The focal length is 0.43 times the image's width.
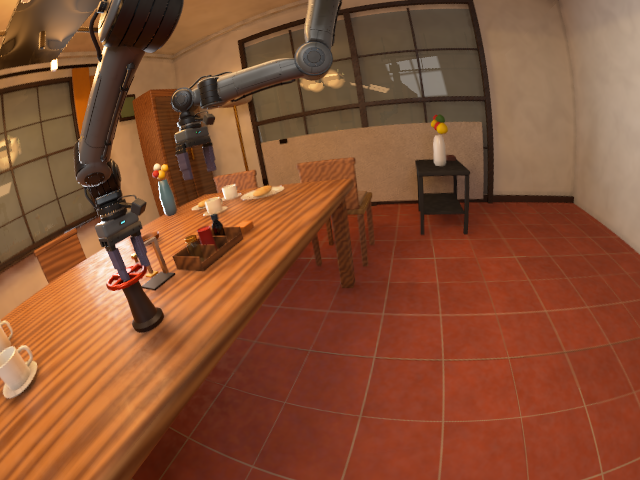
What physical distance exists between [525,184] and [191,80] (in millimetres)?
5264

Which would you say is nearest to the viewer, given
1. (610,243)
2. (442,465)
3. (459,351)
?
(442,465)

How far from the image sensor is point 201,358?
0.457m

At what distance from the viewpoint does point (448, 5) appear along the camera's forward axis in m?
2.230

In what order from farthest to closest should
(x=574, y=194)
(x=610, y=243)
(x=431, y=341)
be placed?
1. (x=574, y=194)
2. (x=610, y=243)
3. (x=431, y=341)

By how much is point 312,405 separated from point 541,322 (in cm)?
137.4

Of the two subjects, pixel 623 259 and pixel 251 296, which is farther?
pixel 623 259

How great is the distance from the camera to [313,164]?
75.08 inches

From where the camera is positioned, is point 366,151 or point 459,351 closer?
point 459,351

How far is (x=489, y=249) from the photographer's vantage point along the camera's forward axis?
2072 mm

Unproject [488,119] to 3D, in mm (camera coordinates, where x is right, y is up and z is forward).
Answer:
(2032, 1453, 2652)

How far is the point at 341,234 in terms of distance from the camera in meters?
1.779

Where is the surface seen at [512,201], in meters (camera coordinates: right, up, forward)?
(2.551, 0.510, 2.991)

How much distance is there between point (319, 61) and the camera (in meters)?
0.580

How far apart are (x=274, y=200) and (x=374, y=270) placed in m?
1.041

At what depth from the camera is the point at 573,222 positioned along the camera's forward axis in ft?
7.127

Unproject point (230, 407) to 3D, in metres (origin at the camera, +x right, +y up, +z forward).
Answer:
(-0.437, -0.817, 1.117)

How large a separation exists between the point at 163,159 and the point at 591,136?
5.358 m

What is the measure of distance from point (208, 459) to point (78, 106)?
3.705 m

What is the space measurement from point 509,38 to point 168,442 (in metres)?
4.777

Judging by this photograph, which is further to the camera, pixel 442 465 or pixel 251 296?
pixel 442 465

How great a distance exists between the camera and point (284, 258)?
80.6 cm

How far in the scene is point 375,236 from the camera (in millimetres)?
2704
